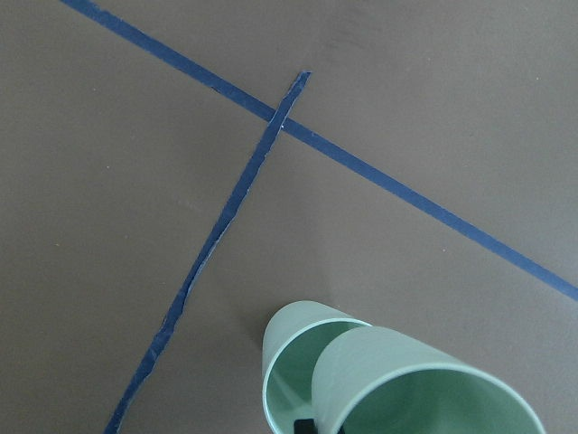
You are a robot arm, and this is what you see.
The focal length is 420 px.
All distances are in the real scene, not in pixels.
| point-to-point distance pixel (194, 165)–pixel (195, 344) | 12.2 cm. |
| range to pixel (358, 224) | 30.0 cm. |
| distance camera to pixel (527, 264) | 32.5 cm. |
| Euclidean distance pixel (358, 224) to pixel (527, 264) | 14.1 cm. |
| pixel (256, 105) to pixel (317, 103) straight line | 4.2 cm. |
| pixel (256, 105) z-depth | 28.4 cm. |
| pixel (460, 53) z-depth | 30.6 cm. |
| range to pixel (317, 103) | 29.1 cm. |
